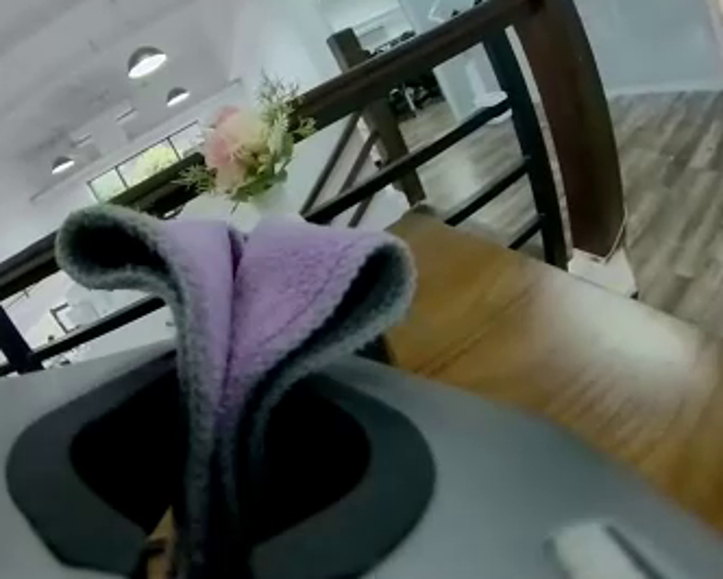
Q1. How far into the scene is the point at (x=1, y=331), counting from the camera?
A1. 54.6 centimetres

Q2. Depth reading at the point at (x=369, y=218)?
A2. 235.5 centimetres

Q3. What is the distance between the camera and the point at (x=462, y=279)?
A3. 48.5 centimetres

Q4. Of the point at (x=499, y=7) and the point at (x=303, y=179), which sits deeper in the scene?
A4. the point at (x=303, y=179)

Q5. Need the closer of the point at (x=478, y=364) and the point at (x=364, y=401) to the camera.
A5. the point at (x=364, y=401)

Q6. Distance from the point at (x=1, y=331) to the point at (x=364, y=401)?
A6. 100.6 centimetres

